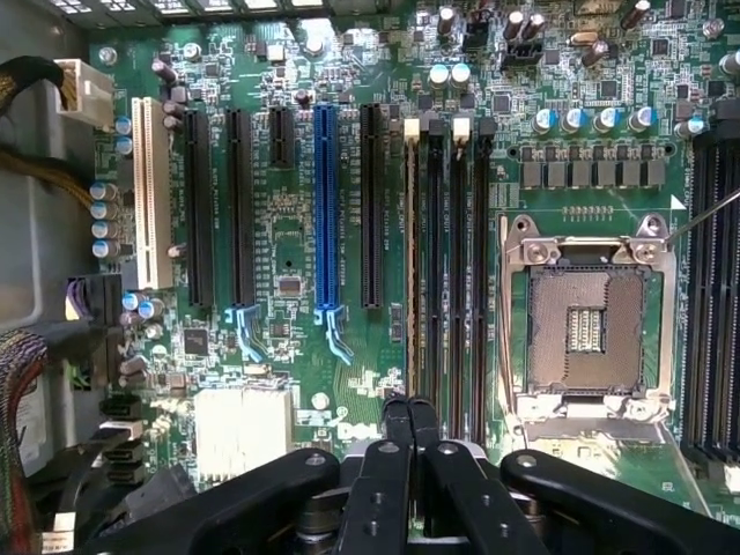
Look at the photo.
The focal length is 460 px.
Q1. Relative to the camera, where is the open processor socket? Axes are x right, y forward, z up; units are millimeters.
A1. [99, 204, -16]

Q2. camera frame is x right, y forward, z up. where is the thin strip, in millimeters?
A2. [19, 207, 13]

